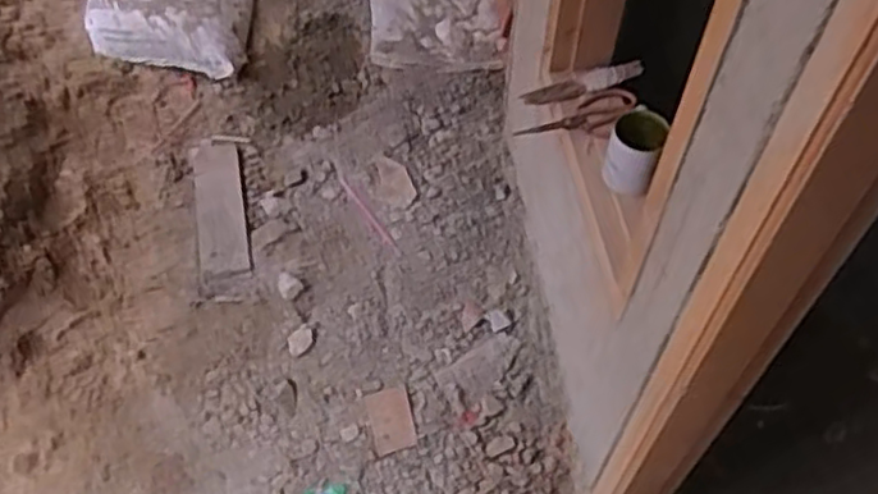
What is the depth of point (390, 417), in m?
1.61
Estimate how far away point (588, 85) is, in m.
1.40
